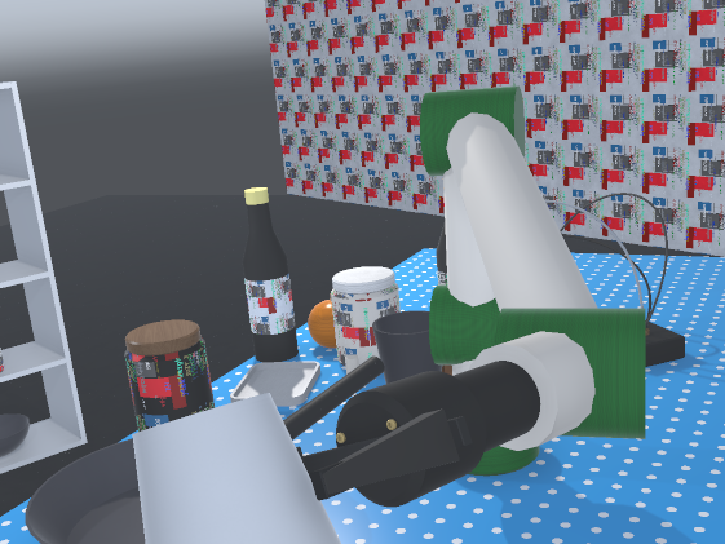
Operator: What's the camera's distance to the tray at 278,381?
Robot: around 46 inches
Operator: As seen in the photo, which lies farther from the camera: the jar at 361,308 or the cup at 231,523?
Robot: the jar
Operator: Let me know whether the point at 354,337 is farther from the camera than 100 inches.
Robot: no
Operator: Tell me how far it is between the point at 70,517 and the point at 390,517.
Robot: around 12 inches
